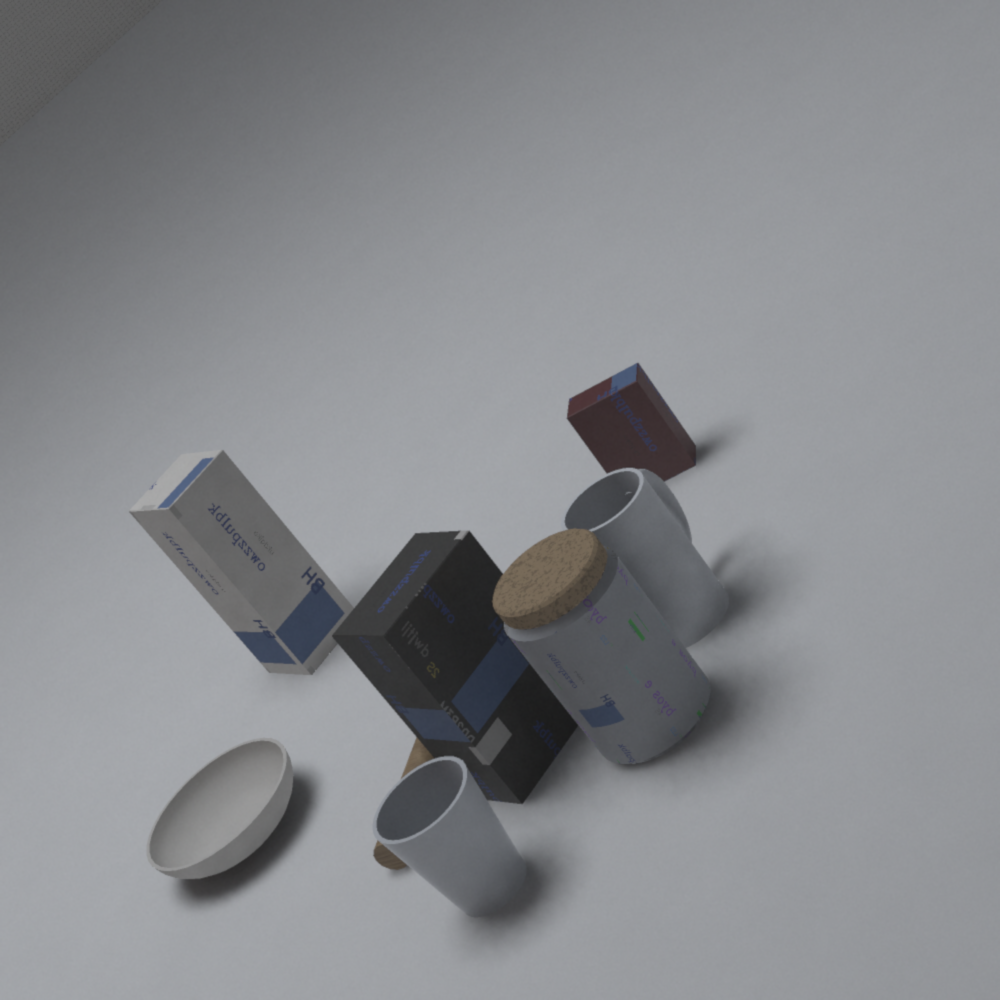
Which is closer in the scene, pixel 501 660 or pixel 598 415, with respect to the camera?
pixel 501 660

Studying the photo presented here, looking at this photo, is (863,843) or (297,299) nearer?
(863,843)

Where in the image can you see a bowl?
[222,811]

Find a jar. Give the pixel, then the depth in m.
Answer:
(601, 646), 1.216 m

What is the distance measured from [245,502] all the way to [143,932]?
0.352 meters

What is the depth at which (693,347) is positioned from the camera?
1.699 metres

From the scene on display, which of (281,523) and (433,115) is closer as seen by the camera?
(281,523)

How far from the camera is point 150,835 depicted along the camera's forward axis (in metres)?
1.509

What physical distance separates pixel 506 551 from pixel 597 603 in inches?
15.96

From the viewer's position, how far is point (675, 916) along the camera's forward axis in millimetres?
1131

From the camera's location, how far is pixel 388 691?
4.273ft

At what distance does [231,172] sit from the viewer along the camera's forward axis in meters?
3.245

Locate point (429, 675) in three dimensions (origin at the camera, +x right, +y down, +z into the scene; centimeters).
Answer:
(-4.5, 11.2, 126.7)

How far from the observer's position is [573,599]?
120.5 cm

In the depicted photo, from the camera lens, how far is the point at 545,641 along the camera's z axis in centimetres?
121.4

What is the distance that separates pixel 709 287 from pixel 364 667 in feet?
2.067

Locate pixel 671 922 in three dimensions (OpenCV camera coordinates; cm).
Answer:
(9.8, 24.1, 112.9)

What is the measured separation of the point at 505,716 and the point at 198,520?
0.390 meters

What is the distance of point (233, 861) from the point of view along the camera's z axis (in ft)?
4.732
